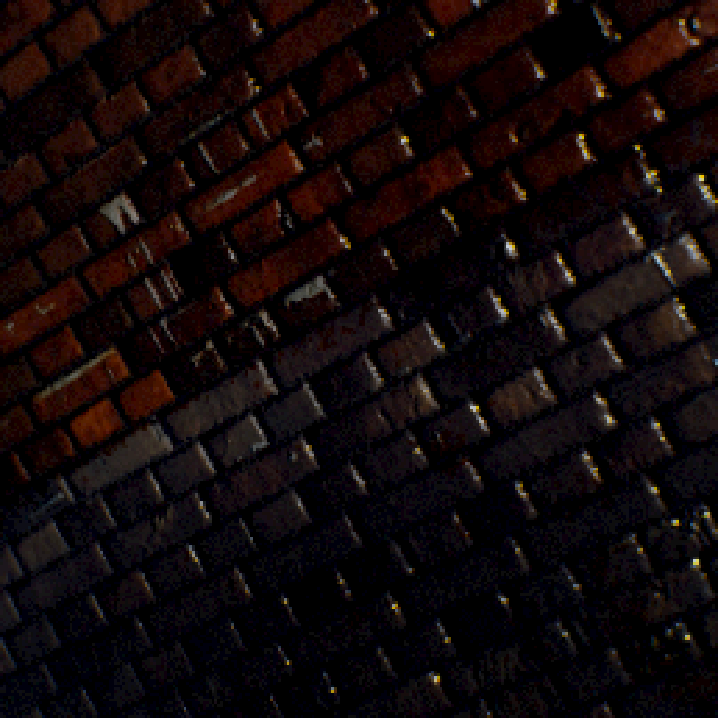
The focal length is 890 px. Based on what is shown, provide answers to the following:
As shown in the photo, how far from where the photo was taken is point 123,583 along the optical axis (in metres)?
1.99

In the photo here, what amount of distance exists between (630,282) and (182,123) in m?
0.95

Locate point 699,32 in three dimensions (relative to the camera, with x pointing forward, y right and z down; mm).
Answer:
(1733, 603, -600)

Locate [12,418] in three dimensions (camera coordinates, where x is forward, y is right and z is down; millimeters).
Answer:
(1971, -812, 139)

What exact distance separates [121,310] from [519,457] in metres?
0.89

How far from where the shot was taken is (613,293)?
181cm

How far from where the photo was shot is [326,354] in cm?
188

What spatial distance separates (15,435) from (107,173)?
64cm

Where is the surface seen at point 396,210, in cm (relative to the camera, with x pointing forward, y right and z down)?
(183, 6, -30)

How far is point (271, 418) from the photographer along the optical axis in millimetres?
1910

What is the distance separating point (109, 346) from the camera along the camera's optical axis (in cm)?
192

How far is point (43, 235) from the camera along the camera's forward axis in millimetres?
1895

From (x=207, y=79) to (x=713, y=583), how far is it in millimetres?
1406

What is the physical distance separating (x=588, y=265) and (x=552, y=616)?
2.31 feet

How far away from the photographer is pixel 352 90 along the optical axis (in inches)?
70.9

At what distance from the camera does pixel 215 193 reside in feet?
6.09

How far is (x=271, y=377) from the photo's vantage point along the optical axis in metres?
1.90

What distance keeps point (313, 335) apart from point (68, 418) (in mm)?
598
